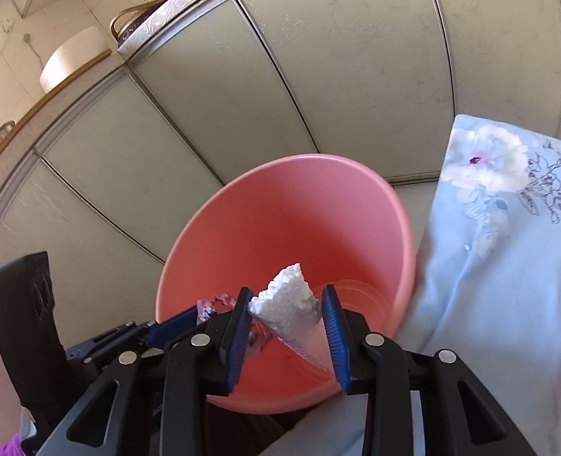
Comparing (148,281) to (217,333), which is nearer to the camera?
(217,333)

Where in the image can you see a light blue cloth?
(508, 286)

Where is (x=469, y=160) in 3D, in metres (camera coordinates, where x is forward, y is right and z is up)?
(0.150, 0.149, 0.054)

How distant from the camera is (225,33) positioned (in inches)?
16.83

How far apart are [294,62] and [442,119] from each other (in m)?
0.39

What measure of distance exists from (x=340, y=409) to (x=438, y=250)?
0.11 meters

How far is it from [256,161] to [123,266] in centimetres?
49.7

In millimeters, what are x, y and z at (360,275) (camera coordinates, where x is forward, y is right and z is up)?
(334, 112, -67)

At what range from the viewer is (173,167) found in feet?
2.25

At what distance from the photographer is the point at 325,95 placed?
20.79 inches

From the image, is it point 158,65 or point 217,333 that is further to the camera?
point 158,65

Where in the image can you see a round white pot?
[72,58]

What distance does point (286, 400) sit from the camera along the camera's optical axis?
0.11 meters

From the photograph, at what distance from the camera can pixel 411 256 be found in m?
0.13

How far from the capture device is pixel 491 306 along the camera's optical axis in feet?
0.32

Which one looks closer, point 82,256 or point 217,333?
point 217,333

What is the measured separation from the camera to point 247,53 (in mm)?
467

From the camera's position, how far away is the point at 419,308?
4.52 inches

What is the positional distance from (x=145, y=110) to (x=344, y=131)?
56.6 centimetres
